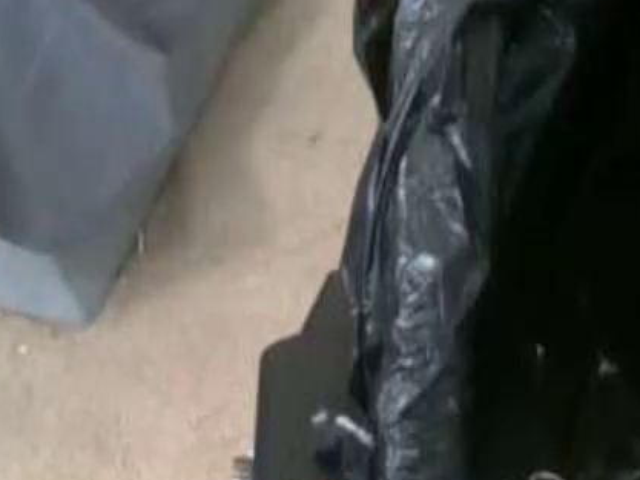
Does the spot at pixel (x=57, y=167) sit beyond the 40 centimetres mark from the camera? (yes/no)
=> yes
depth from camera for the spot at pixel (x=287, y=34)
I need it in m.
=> roughly 0.815 metres
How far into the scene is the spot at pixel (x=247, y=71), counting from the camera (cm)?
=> roughly 79.5 centimetres
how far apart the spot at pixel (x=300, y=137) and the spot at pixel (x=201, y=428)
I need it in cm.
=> roughly 25.0 centimetres
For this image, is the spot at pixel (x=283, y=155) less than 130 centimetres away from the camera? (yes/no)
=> yes
